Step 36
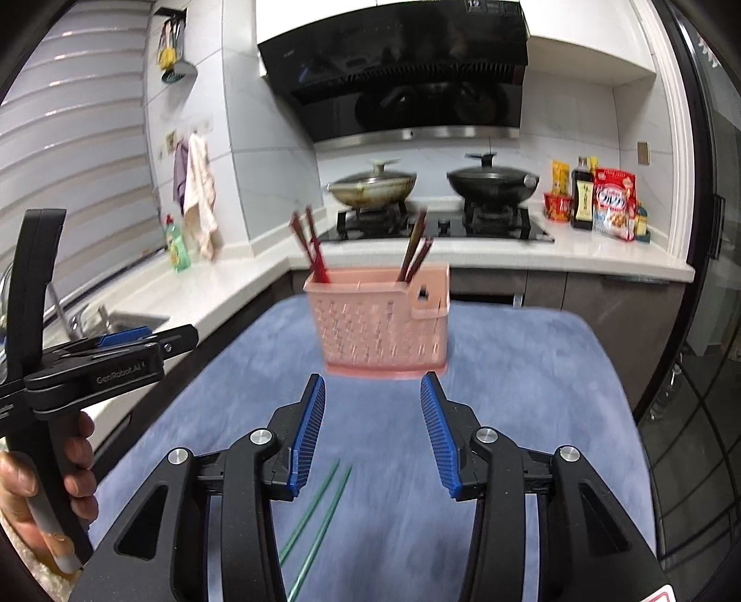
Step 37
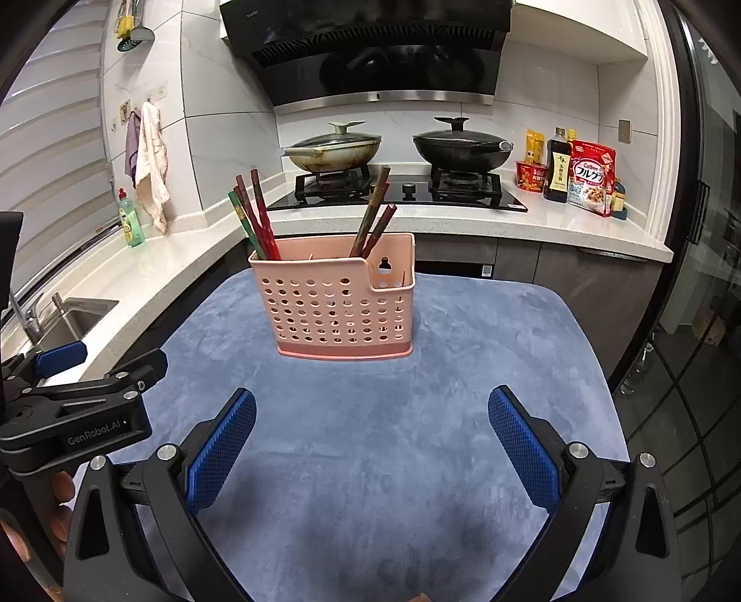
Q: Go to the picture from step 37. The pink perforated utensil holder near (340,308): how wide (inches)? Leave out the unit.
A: 7.0
